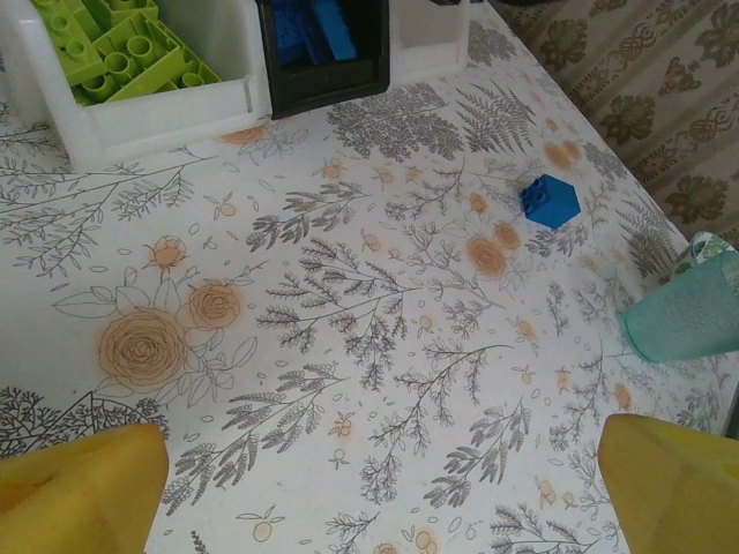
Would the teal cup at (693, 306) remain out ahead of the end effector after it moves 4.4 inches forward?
yes
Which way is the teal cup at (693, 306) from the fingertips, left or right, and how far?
right: 9.9 inches
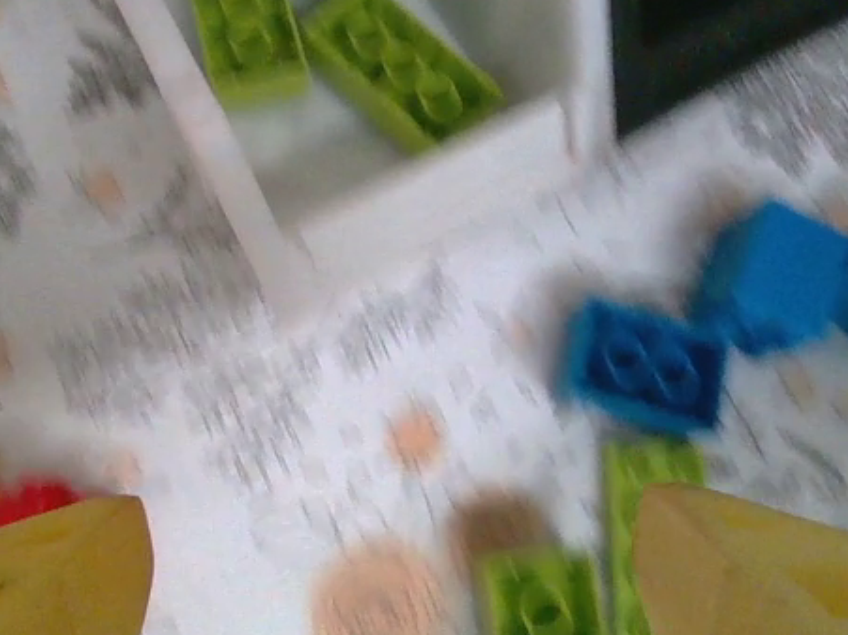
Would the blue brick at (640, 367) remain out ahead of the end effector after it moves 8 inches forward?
no
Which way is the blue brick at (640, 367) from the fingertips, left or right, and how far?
right: 3.1 inches
